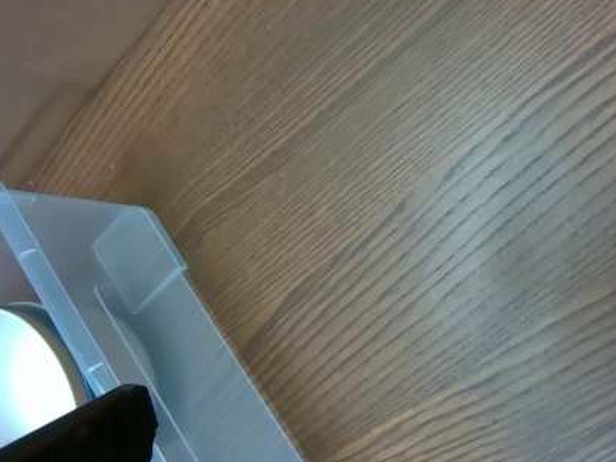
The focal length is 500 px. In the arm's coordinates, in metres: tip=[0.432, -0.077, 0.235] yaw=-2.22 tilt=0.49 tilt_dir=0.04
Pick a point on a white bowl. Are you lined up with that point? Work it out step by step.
White bowl: at (5, 386)
Spot straight below the gripper: (502, 268)
Gap right in the image ≈ -0.373 m
Gap up in the image ≈ -0.105 m
Image right, in the arm's axes = (cos(yaw), sin(yaw)) = (cos(-2.22), sin(-2.22)) = (-0.605, -0.797)
Image up, in the arm's axes = (-sin(yaw), cos(yaw)) = (0.797, -0.605)
Move = gap right × image right + gap up × image up = -0.373 × (-0.605, -0.797) + (-0.105) × (0.797, -0.605) = (0.142, 0.361) m
Target = tip + move = (0.432, -0.077) + (0.142, 0.361) = (0.574, 0.284) m
Distance to move = √(0.142² + 0.361²) = 0.388 m
Lined up (within 0.02 m)? 0.388 ≥ 0.02, so no
